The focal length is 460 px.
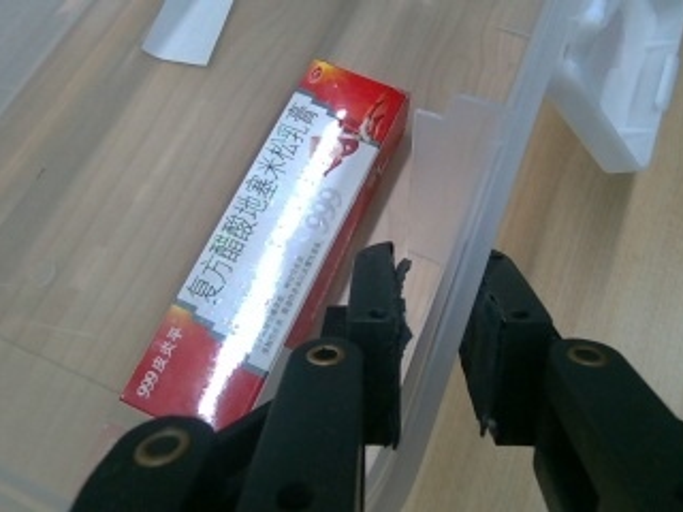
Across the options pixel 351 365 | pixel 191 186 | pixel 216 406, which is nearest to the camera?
pixel 351 365

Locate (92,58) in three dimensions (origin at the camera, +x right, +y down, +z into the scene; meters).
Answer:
(-0.117, -0.093, 0.228)

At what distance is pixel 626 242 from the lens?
0.594 feet

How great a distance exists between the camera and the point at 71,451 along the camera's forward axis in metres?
0.176

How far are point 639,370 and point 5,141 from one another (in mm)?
281

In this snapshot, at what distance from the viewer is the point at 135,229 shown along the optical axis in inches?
7.90

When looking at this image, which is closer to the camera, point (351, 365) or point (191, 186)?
point (351, 365)

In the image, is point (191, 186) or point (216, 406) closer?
point (216, 406)

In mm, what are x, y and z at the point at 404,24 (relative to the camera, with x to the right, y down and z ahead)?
(31, -113, 223)

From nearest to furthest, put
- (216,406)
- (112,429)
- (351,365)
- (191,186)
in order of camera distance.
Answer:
(351,365)
(216,406)
(112,429)
(191,186)

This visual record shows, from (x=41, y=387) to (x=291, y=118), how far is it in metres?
0.140

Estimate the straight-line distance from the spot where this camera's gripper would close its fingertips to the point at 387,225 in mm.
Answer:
84

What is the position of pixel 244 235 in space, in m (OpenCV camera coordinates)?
(-0.035, -0.007, 0.173)

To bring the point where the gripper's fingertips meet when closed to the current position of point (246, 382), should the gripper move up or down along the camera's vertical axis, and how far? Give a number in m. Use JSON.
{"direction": "down", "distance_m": 0.035}

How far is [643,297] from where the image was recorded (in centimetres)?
17.4

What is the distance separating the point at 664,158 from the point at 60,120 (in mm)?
269

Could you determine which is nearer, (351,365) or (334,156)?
(351,365)

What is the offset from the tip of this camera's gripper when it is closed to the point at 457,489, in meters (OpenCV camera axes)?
(0.022, 0.075, 0.047)

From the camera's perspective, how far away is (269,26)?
0.228 metres

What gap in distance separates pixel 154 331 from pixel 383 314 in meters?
0.134

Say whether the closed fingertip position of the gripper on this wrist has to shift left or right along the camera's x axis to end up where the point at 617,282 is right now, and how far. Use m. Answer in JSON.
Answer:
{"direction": "right", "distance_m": 0.092}

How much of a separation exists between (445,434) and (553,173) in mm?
117

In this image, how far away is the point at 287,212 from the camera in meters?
0.174

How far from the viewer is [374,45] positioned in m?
0.220

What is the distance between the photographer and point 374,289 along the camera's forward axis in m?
0.088

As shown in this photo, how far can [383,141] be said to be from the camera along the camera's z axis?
7.07 inches

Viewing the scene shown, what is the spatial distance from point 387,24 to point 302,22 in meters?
0.042
